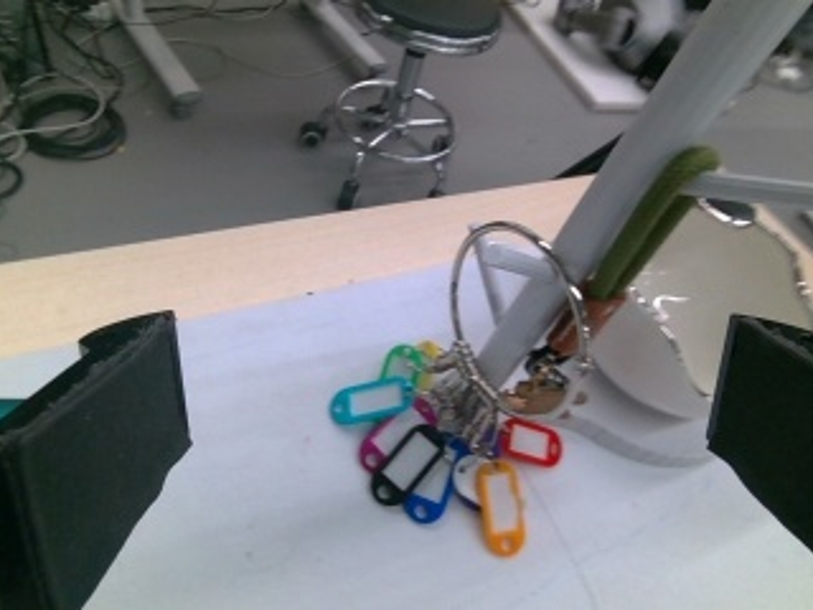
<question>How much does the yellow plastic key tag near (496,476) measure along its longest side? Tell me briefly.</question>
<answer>Somewhere around 1.9 in.</answer>
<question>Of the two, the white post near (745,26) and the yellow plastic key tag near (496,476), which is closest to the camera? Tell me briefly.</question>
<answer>The white post, by the look of it.</answer>
